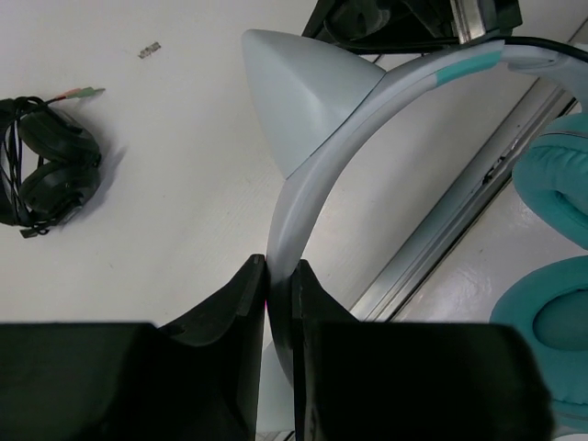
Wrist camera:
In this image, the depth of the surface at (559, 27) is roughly 354 mm.
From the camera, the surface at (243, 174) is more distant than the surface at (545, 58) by 307 mm.
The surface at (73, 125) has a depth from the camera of 417 mm.
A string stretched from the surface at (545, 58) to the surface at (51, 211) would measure 484 mm.
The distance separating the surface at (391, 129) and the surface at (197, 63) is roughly 242 mm.
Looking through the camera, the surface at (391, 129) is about 391 mm away.
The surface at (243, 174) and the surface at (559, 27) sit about 358 mm from each other.
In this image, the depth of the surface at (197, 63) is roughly 430 mm.
